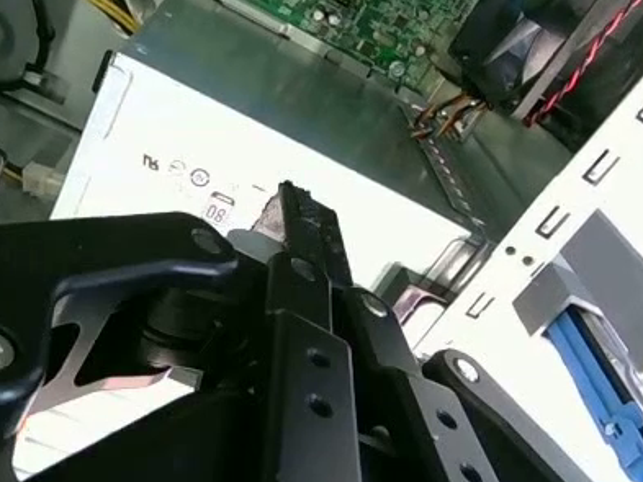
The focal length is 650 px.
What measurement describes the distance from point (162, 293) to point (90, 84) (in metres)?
0.281

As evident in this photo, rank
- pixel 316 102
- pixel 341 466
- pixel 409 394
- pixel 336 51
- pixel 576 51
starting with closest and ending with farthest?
pixel 341 466, pixel 409 394, pixel 576 51, pixel 316 102, pixel 336 51

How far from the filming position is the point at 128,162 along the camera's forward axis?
0.211 meters

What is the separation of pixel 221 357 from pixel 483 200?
0.182 m

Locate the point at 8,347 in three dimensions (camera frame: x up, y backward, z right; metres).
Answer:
(-0.012, -0.071, -0.036)

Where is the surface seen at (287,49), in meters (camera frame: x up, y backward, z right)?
(0.094, -0.324, -0.018)

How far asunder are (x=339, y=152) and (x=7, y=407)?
17.3cm

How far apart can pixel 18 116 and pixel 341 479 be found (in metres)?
0.328

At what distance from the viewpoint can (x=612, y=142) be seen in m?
0.203

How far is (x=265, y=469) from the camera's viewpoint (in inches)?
2.66

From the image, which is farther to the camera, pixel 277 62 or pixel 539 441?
pixel 277 62

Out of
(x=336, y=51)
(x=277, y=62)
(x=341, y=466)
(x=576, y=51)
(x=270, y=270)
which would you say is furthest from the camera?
(x=336, y=51)

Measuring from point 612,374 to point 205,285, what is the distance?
299 mm

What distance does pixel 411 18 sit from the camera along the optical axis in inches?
13.08

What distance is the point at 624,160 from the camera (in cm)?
20.6

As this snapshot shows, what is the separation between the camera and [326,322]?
0.351 ft

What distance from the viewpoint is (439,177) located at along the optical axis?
0.866 feet

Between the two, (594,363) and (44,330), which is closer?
(44,330)

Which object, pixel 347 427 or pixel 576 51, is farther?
pixel 576 51

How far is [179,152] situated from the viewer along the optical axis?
0.692 feet

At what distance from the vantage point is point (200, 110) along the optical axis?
0.672ft

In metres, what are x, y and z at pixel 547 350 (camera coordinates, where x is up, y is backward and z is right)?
(-0.077, -0.465, 0.155)

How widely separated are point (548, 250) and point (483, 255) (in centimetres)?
2.1
